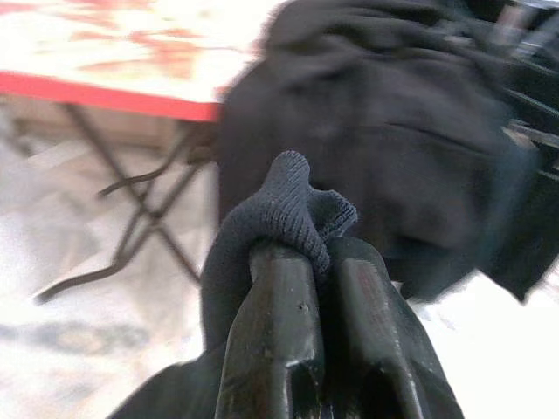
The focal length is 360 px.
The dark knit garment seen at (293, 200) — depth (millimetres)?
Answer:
~86mm.
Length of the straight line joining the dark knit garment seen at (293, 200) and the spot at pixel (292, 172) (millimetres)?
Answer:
~19mm.
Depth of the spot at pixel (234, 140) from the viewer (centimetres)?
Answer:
~27.0cm.
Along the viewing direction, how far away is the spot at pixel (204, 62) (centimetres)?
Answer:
~34.6cm.
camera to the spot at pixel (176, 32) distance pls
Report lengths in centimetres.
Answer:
~40.1cm.
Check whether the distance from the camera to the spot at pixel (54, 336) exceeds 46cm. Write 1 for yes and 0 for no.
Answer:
1
